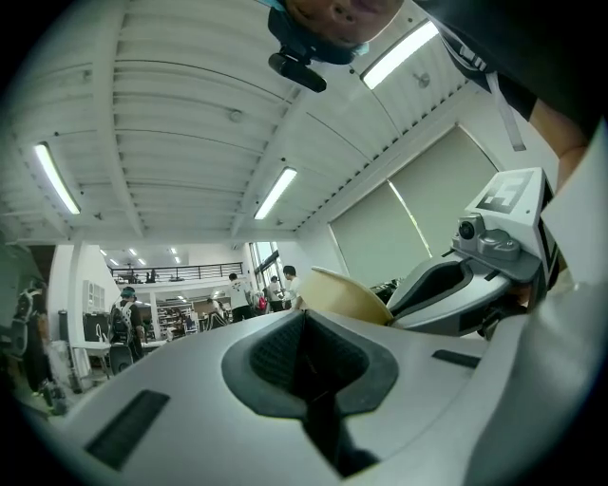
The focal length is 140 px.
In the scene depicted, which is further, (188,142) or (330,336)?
(188,142)

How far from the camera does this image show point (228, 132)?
1.592 metres

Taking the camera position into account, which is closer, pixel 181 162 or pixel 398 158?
pixel 181 162

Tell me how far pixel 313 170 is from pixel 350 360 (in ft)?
9.615

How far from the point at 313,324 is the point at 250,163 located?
2704 mm

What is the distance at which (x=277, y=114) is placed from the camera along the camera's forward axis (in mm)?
1580

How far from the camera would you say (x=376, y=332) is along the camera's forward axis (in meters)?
0.068

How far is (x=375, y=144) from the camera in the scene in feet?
7.629

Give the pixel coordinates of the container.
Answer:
[347, 295]

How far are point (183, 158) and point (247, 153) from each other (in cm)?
100.5

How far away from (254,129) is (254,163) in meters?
0.619

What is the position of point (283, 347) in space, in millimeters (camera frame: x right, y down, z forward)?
(-14, 70, 82)

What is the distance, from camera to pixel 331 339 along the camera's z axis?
3.12 inches

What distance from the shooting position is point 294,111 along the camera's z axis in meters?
1.484

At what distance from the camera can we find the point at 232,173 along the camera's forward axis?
223.4 cm

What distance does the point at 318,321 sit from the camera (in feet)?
0.304

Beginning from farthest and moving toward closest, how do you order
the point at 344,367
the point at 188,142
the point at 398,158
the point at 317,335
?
1. the point at 398,158
2. the point at 188,142
3. the point at 317,335
4. the point at 344,367

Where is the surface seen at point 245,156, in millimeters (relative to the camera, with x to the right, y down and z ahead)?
(-956, -1411, 2042)
